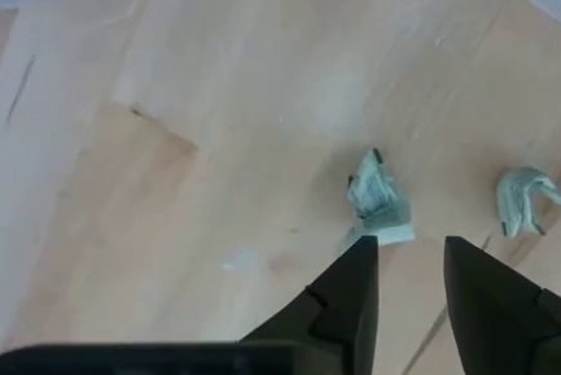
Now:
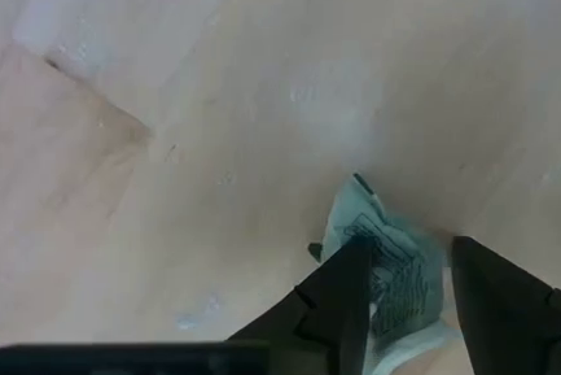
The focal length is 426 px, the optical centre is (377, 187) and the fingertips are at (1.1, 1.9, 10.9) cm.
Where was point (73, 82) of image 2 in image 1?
[146, 122]
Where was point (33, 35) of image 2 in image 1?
[122, 95]
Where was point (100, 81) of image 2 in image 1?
[165, 118]
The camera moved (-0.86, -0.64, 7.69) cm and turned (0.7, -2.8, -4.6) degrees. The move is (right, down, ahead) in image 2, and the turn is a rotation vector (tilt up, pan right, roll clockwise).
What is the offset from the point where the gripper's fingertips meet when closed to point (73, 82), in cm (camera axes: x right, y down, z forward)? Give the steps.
Match in image 1: (146, 122)
Lens distortion: small
Without the rotation = (146, 122) rotated by (-0.7, 2.8, 4.6) degrees = (178, 112)
Disparity in x = 178 - 73 = 105 px
Pixels from centre = 178 - 377 = -199 px
Depth = (focal length * move right - pixels from centre * move ahead) / disparity = (426 * (-0.86) - (-199) * 7.69) / 105 = (-366.36 - (-1530.31)) / 105 = 1163.95 / 105 = 11.1 cm
Right of the camera ~ -8.1 cm
Down from the camera ~ -2.7 cm
From the fingertips = (right, down, depth) - fingertips = (-8.1, -2.7, 11.1) - (1.1, 1.9, 10.9) = (-9.2, -4.6, 0.2) cm
Is that point where the fingertips would close? no
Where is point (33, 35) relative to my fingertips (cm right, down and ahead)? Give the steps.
Match in image 1: (122, 95)
Lens distortion: small
Without the rotation = (122, 95) rotated by (-0.7, 2.8, 4.6) degrees = (158, 84)
Disparity in x = 158 - 33 = 125 px
Pixels from centre = 158 - 377 = -219 px
Depth = (focal length * move right - pixels from centre * move ahead) / disparity = (426 * (-0.86) - (-219) * 7.69) / 125 = (-366.36 - (-1684.11)) / 125 = 1317.75 / 125 = 10.5 cm
Right of the camera = (x - centre x) * depth / focal length = (33 - 377) * 10.5 / 426 = -8.5 cm
Down from the camera = (y - centre y) * depth / focal length = (35 - 187) * 10.5 / 426 = -3.7 cm
From the fingertips = (right, down, depth) - fingertips = (-8.5, -3.7, 10.5) - (1.1, 1.9, 10.9) = (-9.6, -5.6, -0.4) cm
Is that point where the fingertips would close? no
